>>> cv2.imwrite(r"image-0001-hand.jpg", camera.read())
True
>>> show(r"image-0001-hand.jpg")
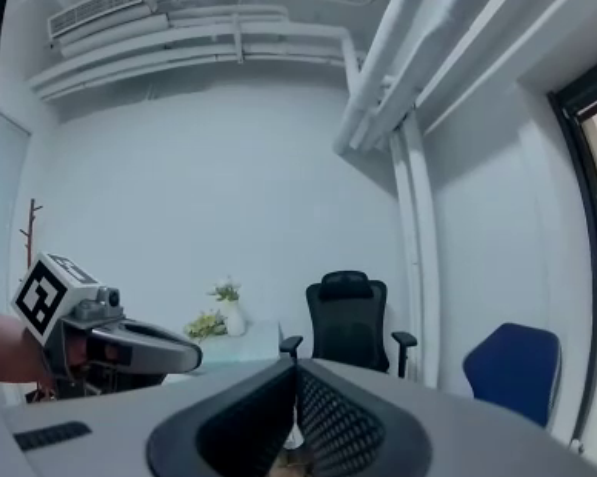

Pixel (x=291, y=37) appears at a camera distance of 156 centimeters.
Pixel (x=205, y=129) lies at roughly 175 centimeters from the camera.
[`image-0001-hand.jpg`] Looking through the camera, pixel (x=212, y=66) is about 186 centimeters away.
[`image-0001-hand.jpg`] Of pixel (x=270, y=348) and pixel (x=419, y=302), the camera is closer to pixel (x=270, y=348).
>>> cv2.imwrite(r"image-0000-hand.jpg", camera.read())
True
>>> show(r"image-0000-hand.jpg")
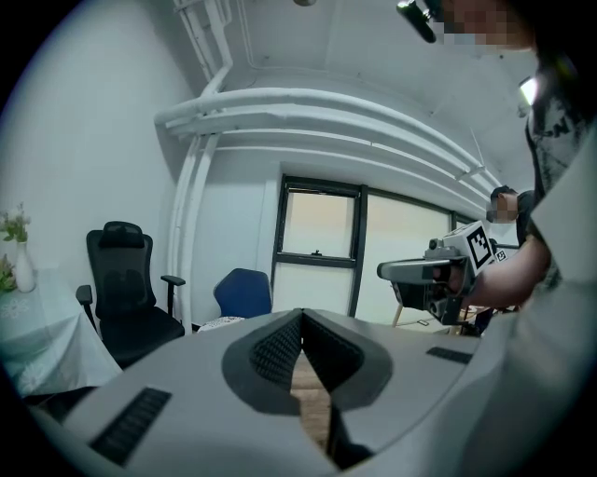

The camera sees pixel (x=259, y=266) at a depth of 118 centimeters.
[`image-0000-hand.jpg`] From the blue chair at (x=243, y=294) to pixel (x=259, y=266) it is 29 centimeters.
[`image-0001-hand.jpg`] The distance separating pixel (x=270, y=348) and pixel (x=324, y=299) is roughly 57 centimeters.
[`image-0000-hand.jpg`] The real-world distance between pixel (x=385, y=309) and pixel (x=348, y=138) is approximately 195 centimeters.
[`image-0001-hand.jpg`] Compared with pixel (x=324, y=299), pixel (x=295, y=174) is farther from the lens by 25 centimeters.
